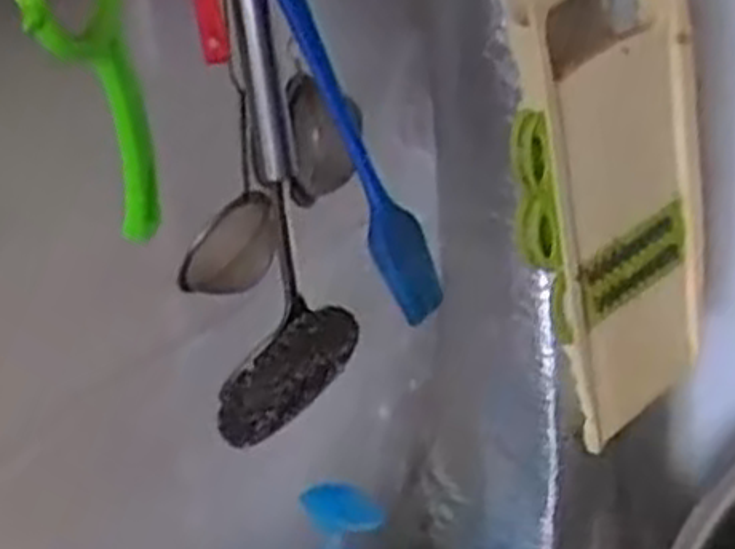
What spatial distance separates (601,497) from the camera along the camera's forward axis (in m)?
0.707

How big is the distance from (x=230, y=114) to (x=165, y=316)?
5.41 inches

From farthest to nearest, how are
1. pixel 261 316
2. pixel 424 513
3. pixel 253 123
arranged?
pixel 424 513 → pixel 261 316 → pixel 253 123

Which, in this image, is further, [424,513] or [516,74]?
[424,513]

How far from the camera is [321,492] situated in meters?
0.634

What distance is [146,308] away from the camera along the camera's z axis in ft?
2.057

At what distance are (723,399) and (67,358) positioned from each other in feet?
1.554

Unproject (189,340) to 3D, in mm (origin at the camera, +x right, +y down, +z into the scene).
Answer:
(-98, 37, 638)

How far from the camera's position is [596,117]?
593 mm

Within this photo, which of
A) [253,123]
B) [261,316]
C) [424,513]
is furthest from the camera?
[424,513]

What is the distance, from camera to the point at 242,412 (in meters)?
0.566

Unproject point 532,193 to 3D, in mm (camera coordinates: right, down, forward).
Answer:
(81, -40, 579)

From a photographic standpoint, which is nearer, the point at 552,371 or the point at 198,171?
the point at 198,171

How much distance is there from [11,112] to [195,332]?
6.15 inches

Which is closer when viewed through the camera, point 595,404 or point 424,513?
point 595,404

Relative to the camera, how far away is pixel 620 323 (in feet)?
2.053

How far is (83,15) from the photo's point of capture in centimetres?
45.5

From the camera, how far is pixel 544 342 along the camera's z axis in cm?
64.6

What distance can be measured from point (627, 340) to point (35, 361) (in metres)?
0.326

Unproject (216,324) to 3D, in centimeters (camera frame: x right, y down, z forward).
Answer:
(-8.2, 2.7, 63.0)

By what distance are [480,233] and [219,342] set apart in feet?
0.507

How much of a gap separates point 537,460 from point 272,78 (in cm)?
28.0

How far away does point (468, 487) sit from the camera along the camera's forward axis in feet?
2.337
